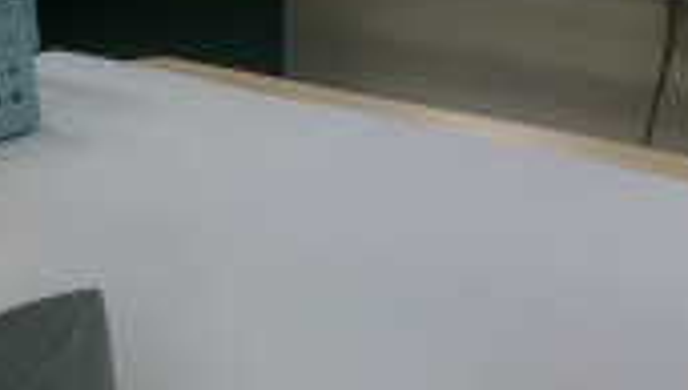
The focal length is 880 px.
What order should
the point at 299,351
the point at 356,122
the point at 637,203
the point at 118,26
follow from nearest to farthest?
the point at 299,351
the point at 637,203
the point at 356,122
the point at 118,26

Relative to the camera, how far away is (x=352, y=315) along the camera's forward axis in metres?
0.34

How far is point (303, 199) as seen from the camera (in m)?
0.44

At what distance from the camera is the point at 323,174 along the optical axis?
0.47 m

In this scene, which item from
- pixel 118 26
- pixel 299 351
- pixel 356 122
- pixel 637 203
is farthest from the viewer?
pixel 118 26

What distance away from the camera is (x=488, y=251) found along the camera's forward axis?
1.259 ft

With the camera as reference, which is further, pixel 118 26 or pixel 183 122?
pixel 118 26

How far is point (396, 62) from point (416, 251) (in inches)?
55.96

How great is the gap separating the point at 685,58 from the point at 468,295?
1.25 metres

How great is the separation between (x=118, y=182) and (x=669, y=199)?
28.3 cm

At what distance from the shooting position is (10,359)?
0.08 metres

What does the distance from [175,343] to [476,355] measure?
0.11m

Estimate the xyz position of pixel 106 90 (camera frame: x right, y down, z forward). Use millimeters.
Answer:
(-159, -70, 624)

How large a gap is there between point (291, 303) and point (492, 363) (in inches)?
3.40

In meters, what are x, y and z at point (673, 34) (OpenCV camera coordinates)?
(0.556, -0.271, 1.441)

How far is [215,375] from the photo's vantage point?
0.30m

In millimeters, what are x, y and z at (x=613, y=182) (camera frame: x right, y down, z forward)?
(144, -7, 455)

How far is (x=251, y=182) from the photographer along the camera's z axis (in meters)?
0.46

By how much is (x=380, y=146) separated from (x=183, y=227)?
14.4 centimetres

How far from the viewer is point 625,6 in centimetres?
147.1

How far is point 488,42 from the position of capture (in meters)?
1.64

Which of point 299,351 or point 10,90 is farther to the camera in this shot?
point 10,90

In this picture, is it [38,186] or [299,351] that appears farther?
[38,186]
